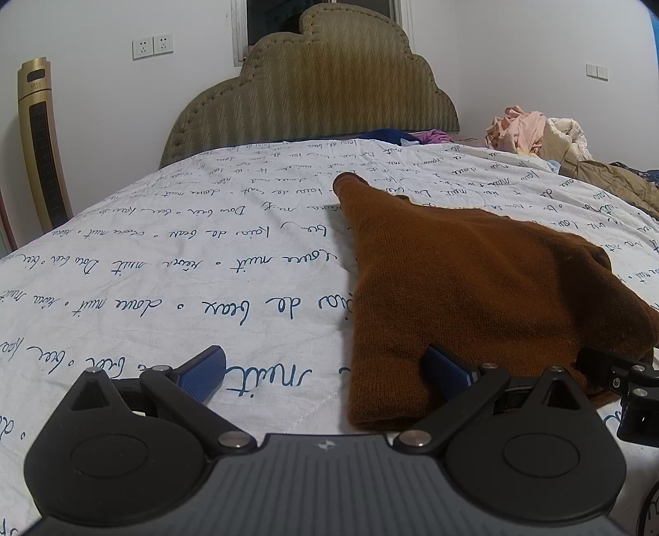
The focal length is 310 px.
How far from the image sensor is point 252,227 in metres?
0.327

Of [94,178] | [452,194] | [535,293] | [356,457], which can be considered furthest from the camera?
[94,178]

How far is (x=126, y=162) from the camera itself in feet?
3.201

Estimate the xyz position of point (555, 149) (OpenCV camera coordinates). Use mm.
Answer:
(765, -413, 743)

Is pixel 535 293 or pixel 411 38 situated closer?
pixel 535 293

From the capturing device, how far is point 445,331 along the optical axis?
0.147 metres

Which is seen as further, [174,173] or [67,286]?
[174,173]

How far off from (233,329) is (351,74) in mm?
1608

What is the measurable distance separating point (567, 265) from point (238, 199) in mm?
383

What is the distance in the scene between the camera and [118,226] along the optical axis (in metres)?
0.324

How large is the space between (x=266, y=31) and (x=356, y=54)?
0.491 meters

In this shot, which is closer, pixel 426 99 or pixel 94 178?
pixel 94 178

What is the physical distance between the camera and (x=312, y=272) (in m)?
0.238

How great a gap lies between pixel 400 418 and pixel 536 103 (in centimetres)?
236.7

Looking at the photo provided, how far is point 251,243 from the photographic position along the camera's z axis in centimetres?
29.2

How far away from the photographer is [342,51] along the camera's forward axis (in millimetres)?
1273

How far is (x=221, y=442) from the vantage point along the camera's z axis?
59 mm

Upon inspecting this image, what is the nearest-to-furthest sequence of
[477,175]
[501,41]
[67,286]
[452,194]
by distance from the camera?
[67,286] < [452,194] < [477,175] < [501,41]

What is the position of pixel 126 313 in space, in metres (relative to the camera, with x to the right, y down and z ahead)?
(-0.148, 0.029, 0.195)

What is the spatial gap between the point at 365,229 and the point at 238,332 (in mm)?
117

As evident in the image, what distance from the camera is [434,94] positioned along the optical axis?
5.865ft

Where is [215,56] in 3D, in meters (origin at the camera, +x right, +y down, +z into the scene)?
(-0.461, -0.915, 1.001)

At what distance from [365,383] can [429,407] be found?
0.099ft
